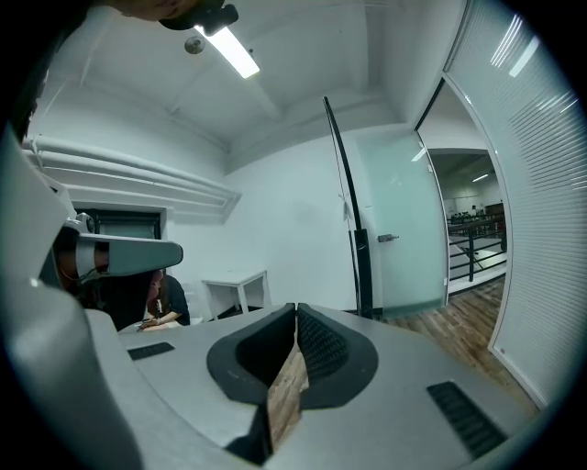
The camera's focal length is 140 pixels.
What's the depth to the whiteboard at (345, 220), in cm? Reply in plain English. The whiteboard at (345, 220) has a depth from the camera of 166.6 cm.
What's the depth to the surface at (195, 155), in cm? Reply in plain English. The surface at (195, 155) has a depth from the camera of 183.1 cm.
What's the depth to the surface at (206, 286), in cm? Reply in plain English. The surface at (206, 286) has a depth from the camera of 185.7 cm.
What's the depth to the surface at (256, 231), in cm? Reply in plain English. The surface at (256, 231) has a depth from the camera of 215.3 cm.
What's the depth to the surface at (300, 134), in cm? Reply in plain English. The surface at (300, 134) has a depth from the camera of 190.0 cm.
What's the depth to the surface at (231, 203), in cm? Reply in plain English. The surface at (231, 203) has a depth from the camera of 233.7 cm.
